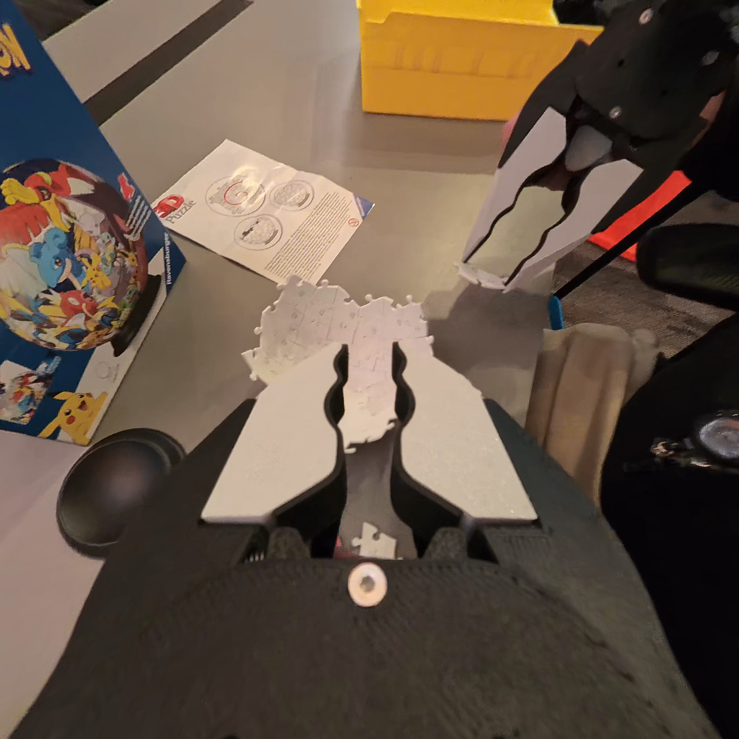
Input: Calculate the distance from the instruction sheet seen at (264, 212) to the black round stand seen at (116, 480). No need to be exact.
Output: They're about 0.29m apart.
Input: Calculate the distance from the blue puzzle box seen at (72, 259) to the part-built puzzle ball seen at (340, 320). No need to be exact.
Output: They're about 0.18m apart.
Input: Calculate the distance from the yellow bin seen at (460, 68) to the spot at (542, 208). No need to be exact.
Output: They're about 0.20m apart.
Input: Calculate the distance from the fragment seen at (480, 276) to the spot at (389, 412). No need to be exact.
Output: They're about 0.13m apart.
